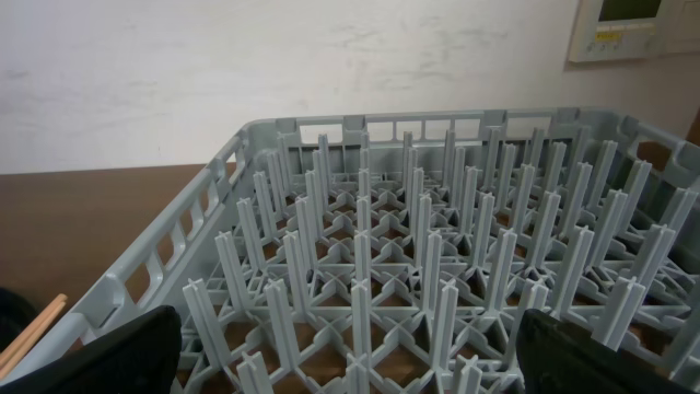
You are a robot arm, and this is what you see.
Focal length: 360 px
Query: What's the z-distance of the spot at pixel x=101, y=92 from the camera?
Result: 57.9 centimeters
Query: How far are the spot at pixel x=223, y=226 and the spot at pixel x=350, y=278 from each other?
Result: 15.0 centimeters
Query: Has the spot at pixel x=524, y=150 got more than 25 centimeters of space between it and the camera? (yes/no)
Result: Yes
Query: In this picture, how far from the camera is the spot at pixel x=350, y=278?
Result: 33.0 centimeters
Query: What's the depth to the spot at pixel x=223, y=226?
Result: 37.8 centimeters
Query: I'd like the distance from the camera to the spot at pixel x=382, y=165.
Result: 50.6 centimeters
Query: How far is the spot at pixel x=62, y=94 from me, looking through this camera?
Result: 58.1 centimeters
